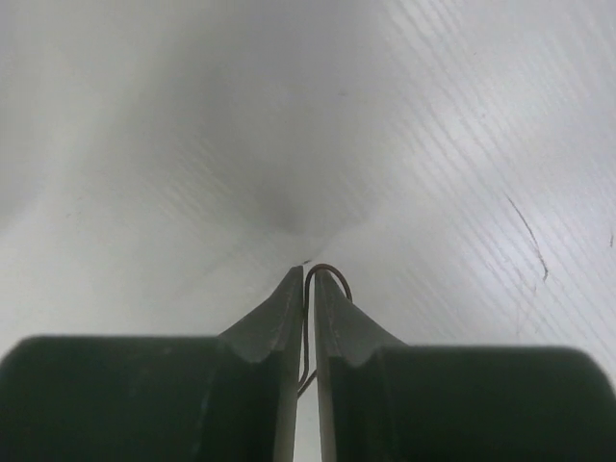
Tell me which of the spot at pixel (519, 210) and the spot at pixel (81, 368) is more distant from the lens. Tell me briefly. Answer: The spot at pixel (519, 210) is the farther one.
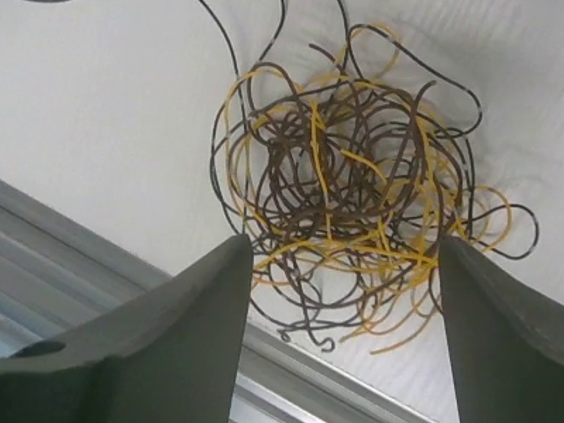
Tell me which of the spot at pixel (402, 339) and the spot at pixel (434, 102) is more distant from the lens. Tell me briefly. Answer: The spot at pixel (402, 339) is the farther one.
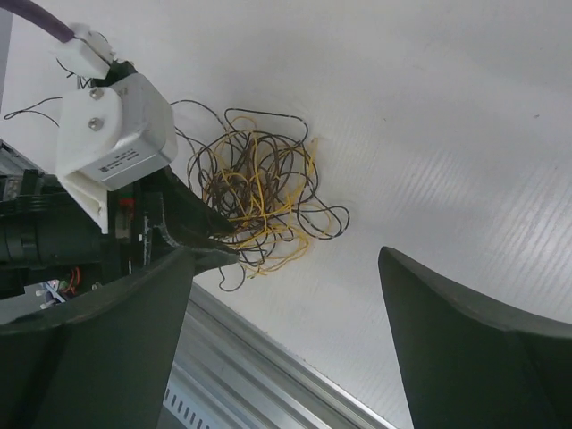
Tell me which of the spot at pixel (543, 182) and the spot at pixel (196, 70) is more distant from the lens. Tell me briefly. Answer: The spot at pixel (196, 70) is the farther one.
